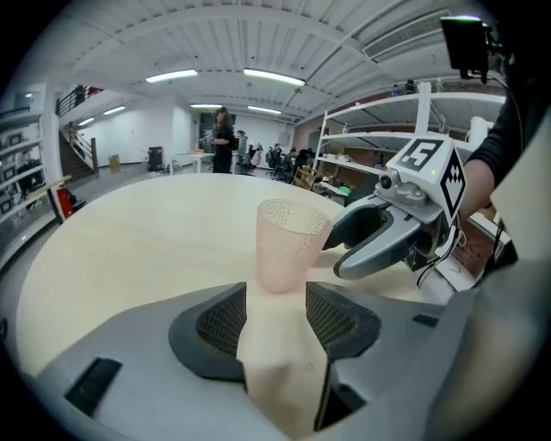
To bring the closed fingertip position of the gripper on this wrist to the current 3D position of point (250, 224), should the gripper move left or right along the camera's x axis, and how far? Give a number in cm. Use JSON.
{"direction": "left", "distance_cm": 7.3}

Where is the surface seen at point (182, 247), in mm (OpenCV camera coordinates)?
(-168, 52, 199)

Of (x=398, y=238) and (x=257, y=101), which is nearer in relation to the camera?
(x=398, y=238)

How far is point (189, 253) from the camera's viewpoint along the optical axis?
19.4 cm

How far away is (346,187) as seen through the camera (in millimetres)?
2029

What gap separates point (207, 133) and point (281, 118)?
11.684 feet

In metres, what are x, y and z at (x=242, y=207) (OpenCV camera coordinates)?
(-0.105, -0.035, 0.390)

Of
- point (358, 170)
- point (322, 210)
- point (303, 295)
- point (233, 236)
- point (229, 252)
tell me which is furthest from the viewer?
point (358, 170)

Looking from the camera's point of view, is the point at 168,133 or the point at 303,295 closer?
the point at 303,295

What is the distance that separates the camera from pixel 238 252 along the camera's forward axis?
22.2cm

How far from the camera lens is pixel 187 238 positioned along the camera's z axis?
224 mm

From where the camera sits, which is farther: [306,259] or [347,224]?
[347,224]

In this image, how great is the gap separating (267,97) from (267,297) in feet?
19.032

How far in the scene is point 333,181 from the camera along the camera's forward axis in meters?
2.111

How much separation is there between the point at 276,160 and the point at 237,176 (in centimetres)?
418.3

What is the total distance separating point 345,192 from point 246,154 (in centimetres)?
313.1

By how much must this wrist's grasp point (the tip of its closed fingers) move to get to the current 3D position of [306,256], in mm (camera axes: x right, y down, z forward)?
(24, -14, 22)

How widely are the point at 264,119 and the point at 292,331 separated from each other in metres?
7.018

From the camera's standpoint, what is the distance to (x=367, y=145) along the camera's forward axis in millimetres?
1806

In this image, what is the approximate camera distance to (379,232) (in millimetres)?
109

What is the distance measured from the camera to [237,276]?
178 millimetres

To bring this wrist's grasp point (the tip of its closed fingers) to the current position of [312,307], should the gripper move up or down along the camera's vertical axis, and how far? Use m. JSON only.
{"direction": "down", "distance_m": 0.026}

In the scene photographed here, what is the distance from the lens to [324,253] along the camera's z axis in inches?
10.30

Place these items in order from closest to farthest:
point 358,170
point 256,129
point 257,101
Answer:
point 358,170
point 257,101
point 256,129

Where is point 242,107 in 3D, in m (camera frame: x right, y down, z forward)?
(-1.471, -4.762, 4.485)

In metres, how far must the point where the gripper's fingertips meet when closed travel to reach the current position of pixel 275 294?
0.075
